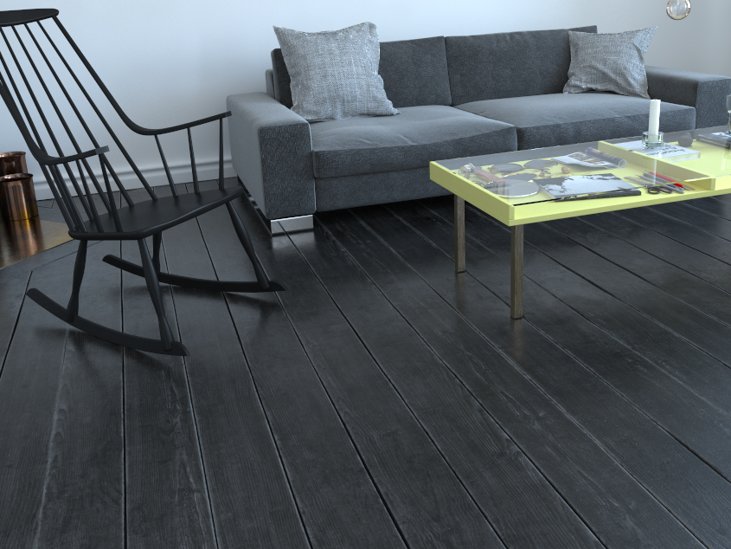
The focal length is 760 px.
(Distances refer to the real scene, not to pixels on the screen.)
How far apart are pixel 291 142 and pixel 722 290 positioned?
67.1 inches

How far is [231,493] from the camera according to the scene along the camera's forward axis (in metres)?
1.68

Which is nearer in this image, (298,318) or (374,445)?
(374,445)

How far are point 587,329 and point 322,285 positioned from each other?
3.03 feet

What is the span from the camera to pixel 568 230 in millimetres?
3159

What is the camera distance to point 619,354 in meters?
2.17

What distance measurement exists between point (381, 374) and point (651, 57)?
12.0 feet

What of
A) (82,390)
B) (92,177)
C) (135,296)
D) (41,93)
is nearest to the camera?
(82,390)

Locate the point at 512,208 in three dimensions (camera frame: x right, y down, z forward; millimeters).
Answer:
(422, -191, 2190)

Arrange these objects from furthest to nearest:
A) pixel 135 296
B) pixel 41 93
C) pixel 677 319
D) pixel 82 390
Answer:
pixel 41 93, pixel 135 296, pixel 677 319, pixel 82 390

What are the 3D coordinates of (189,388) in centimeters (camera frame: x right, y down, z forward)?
(-49, 31, 214)

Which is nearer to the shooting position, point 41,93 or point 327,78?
point 327,78

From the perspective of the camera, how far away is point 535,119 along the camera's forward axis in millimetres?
3502

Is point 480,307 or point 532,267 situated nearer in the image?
point 480,307

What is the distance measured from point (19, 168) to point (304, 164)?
159cm

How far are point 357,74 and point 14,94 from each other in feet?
5.84

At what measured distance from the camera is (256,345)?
232 cm

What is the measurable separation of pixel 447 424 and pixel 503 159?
976 cm

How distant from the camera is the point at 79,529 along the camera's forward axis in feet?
5.23

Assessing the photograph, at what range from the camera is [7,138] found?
3.86 meters

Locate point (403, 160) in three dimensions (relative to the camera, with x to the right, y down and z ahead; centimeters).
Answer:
(17, -50, 329)

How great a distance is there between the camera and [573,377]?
2072mm

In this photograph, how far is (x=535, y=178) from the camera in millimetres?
10465
